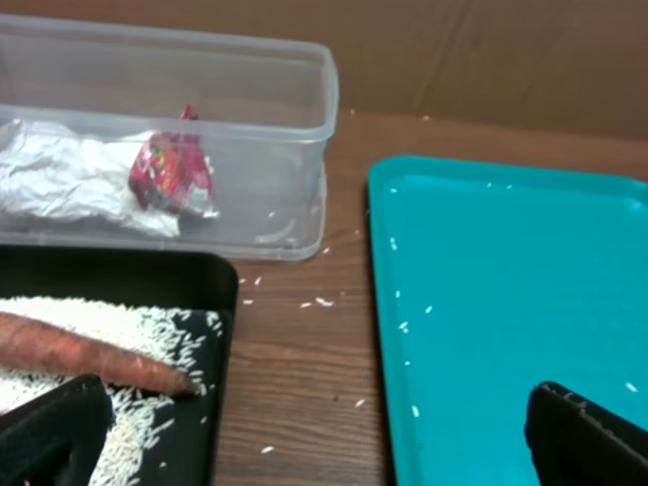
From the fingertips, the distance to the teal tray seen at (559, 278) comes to 0.302 meters.
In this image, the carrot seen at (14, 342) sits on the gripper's left.
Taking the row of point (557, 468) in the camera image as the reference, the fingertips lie above it.
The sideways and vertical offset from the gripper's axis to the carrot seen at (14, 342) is 0.154 meters to the left and 0.069 meters down.
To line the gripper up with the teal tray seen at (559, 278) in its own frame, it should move 0.183 meters to the right and 0.099 meters down.
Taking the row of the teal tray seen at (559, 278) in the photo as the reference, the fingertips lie below it.
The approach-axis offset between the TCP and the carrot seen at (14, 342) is 0.104 meters.
